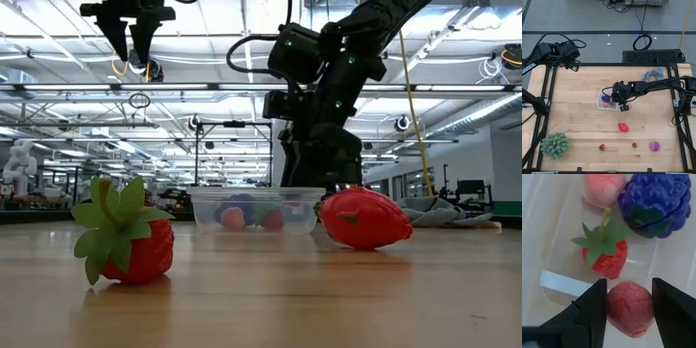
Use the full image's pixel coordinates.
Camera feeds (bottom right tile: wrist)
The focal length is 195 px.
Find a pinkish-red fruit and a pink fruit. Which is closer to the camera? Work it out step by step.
Pinkish-red fruit: at (629, 309), depth: about 9.3 cm
Pink fruit: at (603, 183), depth: about 13.1 cm
Comparison: 9.3 < 13.1
Closer to the camera: pinkish-red fruit
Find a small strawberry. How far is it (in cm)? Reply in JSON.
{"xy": [606, 255], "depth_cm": 12.4}
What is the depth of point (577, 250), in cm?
15.2
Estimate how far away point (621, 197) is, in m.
0.133
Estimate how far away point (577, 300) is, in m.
0.076
